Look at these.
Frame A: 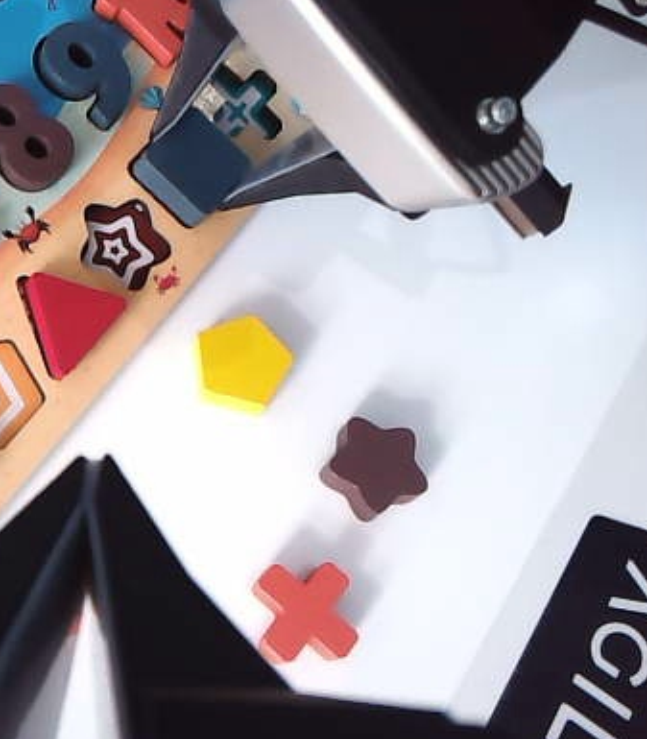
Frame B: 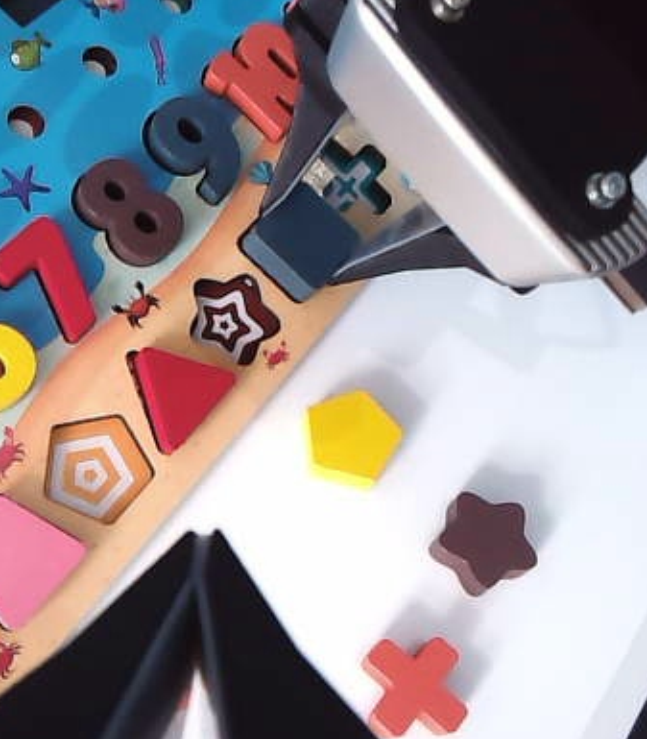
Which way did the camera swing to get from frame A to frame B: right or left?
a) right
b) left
b) left

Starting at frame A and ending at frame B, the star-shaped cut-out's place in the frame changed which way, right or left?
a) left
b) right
b) right

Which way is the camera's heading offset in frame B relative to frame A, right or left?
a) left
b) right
a) left

